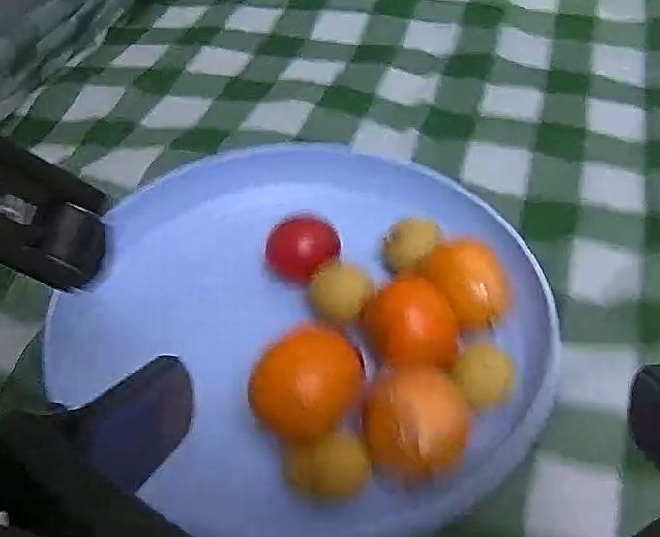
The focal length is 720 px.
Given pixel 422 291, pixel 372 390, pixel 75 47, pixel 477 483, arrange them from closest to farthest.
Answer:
pixel 477 483 → pixel 372 390 → pixel 422 291 → pixel 75 47

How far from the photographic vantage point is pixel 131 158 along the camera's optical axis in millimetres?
359

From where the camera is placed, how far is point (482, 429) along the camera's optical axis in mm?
244

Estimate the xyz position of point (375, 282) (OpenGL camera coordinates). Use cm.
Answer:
(1.9, -0.6, -30.2)

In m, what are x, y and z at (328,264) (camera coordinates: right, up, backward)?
(-0.001, 0.002, -0.296)

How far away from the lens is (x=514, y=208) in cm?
33.6

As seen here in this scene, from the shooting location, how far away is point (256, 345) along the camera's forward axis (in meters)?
0.285

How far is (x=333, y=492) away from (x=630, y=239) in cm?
18.4

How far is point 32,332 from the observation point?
11.45 inches

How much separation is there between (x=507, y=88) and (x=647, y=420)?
1.027 feet

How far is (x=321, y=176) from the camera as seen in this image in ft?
1.113

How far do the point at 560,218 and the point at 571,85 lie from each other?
11.4 cm

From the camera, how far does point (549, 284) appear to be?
0.914 feet

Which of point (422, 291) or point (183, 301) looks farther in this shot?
point (183, 301)

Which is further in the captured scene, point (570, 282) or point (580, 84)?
point (580, 84)

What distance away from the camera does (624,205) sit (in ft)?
1.087

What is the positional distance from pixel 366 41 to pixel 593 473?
0.308 meters
